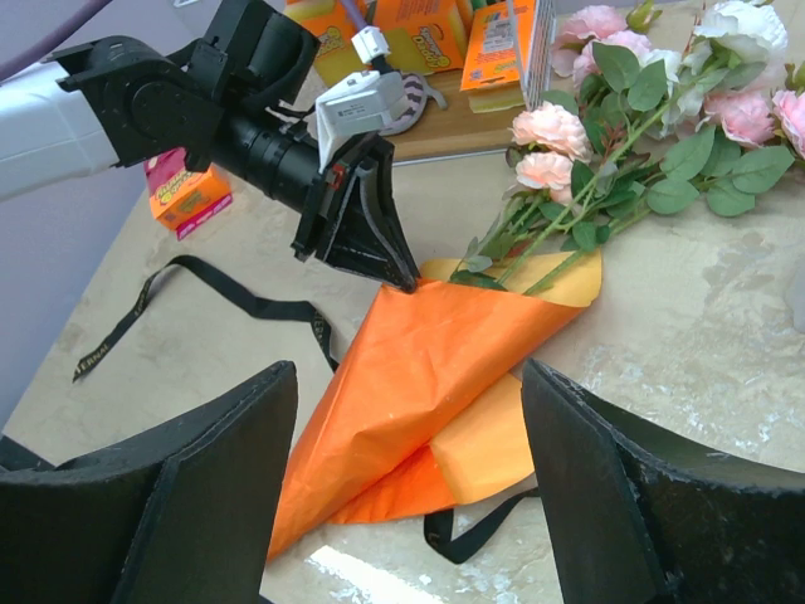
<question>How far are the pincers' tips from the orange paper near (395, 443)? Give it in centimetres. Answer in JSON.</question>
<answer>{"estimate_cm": 27}</answer>
